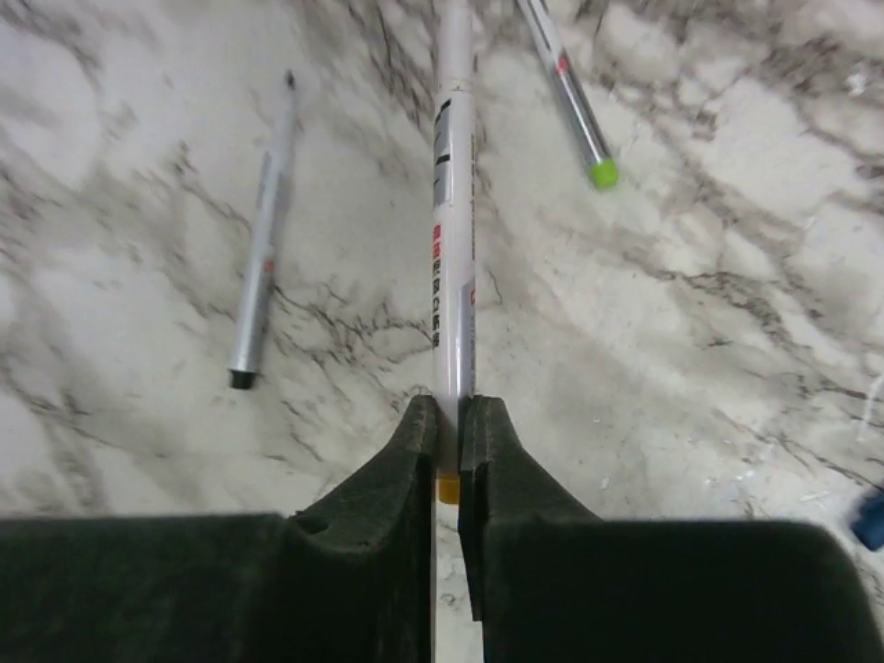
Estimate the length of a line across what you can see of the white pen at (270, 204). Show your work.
True size ≈ 13.6 cm
Endpoints: (240, 389), (292, 76)
Size in the image = √((292 - 240)² + (389 - 76)²) = 317 px
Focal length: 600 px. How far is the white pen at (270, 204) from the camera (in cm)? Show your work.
Distance = focal length · true size / size in the image = 600 · 13.6 / 317 = 25.7 cm
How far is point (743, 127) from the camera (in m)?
0.23
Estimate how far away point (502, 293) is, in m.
0.24
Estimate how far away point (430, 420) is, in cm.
12.5
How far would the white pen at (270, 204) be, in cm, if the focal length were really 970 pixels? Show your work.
Distance = focal length · true size / size in the image = 970 · 13.6 / 317 = 41.6 cm
